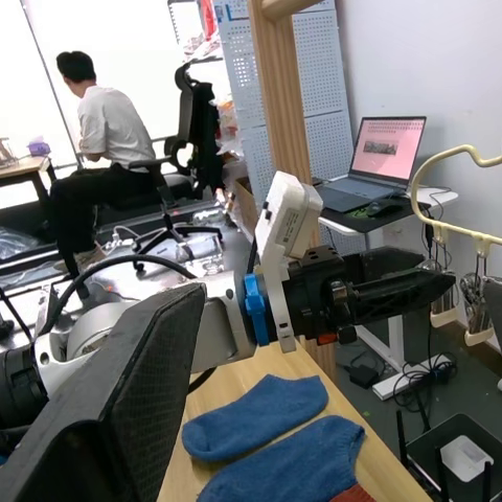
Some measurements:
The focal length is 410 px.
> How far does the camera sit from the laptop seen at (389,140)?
156.0 cm.
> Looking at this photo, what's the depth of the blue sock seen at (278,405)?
50.7 cm.
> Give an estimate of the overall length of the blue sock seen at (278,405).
18.1 cm.
